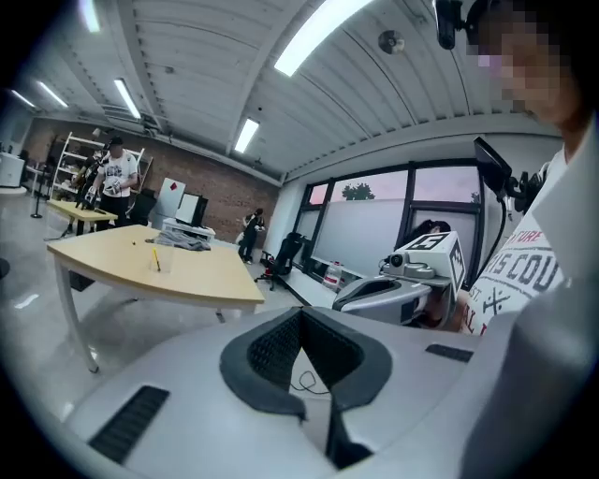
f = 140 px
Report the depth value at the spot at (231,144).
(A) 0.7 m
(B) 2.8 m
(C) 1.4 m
B
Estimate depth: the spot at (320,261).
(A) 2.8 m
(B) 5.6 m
A
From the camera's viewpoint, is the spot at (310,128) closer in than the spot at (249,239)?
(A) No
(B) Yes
B
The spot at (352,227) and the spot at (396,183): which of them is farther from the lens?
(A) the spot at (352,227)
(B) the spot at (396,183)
A
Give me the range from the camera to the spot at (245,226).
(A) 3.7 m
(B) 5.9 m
A
